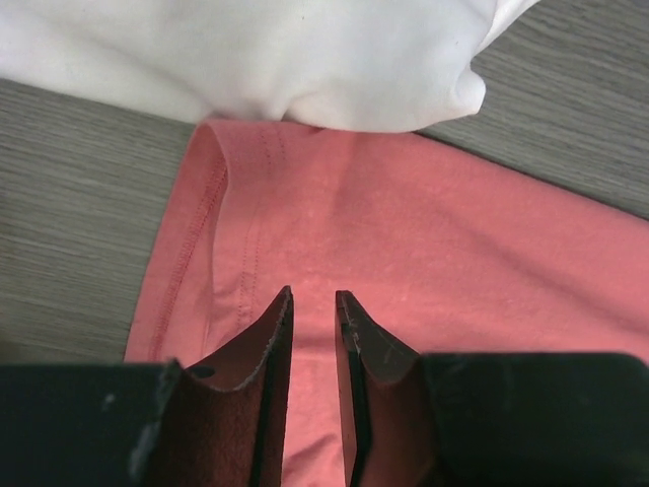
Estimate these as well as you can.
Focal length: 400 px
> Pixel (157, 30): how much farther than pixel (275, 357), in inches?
1.3 inches
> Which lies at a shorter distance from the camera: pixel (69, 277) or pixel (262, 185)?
pixel (262, 185)
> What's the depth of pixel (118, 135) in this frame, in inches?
6.7 inches
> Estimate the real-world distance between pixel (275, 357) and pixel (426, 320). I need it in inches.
6.1 inches
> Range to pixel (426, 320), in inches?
8.7 inches
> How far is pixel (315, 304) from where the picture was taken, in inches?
8.5 inches
